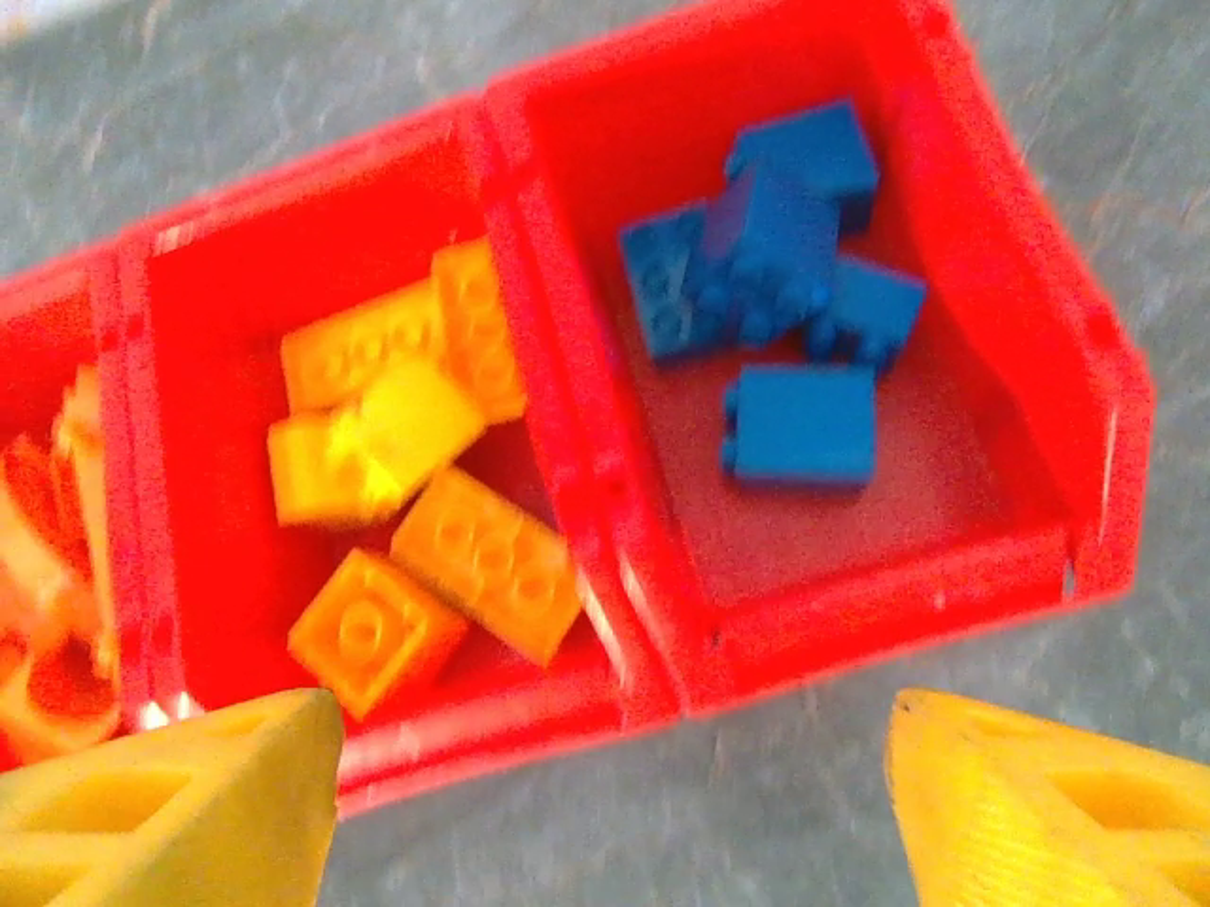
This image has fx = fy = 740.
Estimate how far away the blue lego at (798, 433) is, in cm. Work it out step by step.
True size ≈ 3.4 cm
Opposite edges: (797, 483), (801, 366)
Size in the image = √((801 − 797)² + (483 − 366)²) = 117 px
Depth = focal length × true size ÷ size in the image = 740 × 3.4 ÷ 117 = 21.5 cm
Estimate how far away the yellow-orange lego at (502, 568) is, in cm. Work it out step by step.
True size ≈ 6.3 cm
Opposite edges: (414, 507), (574, 618)
Size in the image = √((574 − 414)² + (618 − 507)²) = 195 px
Depth = focal length × true size ÷ size in the image = 740 × 6.3 ÷ 195 = 23.9 cm
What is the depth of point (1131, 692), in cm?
20.8
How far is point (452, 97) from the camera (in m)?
0.308
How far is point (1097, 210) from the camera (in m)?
0.243
